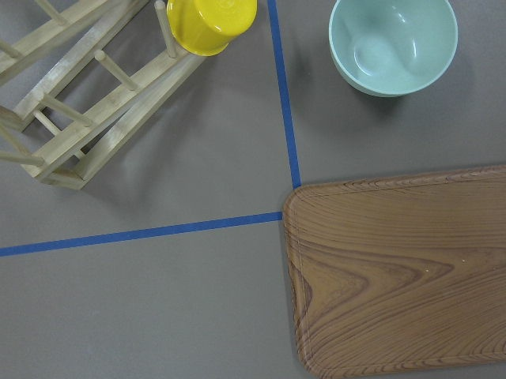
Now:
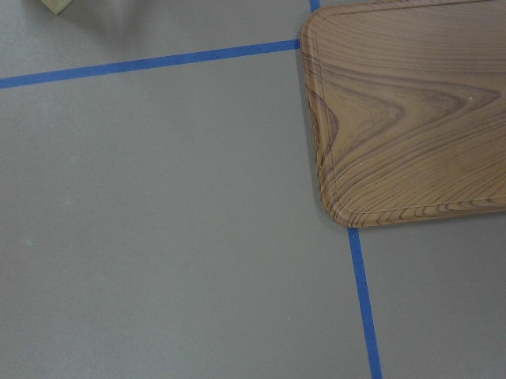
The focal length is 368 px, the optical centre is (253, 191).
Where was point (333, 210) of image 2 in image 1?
[306, 365]
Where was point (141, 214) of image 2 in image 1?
[148, 361]
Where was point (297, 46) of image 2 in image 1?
[280, 218]
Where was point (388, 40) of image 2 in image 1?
[357, 219]
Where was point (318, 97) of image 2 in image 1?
[295, 268]
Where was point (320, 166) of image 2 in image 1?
[297, 325]
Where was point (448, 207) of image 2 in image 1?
[404, 366]
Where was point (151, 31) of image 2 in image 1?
[158, 204]
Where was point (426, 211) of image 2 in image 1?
[385, 369]
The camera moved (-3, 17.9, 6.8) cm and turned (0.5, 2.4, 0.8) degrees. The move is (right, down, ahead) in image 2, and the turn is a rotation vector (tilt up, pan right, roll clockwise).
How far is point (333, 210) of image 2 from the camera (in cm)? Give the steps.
Match in image 1: (306, 365)
Lens distortion: small
With the camera's turn undone = (306, 365) rotated by (-0.5, -2.4, -0.8) degrees = (293, 367)
Parallax in y = 367 - 210 = 157 px
Pixels from centre = 367 - 191 = 176 px
Depth = (focal length * move down - pixels from centre * move ahead) / parallax = (368 * 17.9 - 176 * 6.8) / 157 = (6587.2 - 1196.8) / 157 = 5390.4 / 157 = 34.3 cm
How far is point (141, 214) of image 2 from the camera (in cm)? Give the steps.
Match in image 1: (148, 361)
Lens distortion: small
With the camera's turn undone = (148, 361) rotated by (-0.5, -2.4, -0.8) degrees = (133, 369)
Parallax in y = 369 - 214 = 155 px
Pixels from centre = 369 - 191 = 178 px
Depth = (focal length * move down - pixels from centre * move ahead) / parallax = (368 * 17.9 - 178 * 6.8) / 155 = (6587.2 - 1210.4) / 155 = 5376.8 / 155 = 34.7 cm
